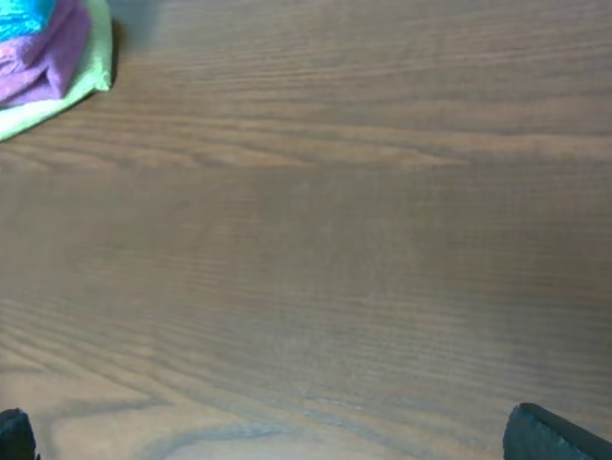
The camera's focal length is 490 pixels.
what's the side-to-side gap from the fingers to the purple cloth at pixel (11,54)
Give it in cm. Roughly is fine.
22 cm left, approximately.
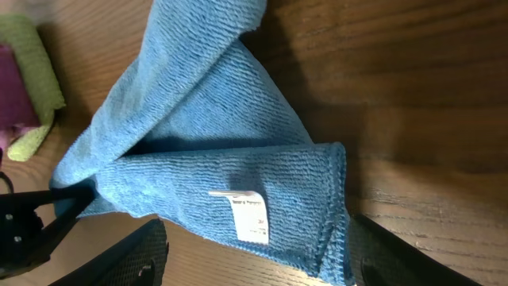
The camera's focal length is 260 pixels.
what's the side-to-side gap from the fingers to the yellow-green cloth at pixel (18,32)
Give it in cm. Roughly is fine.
27 cm left, approximately.
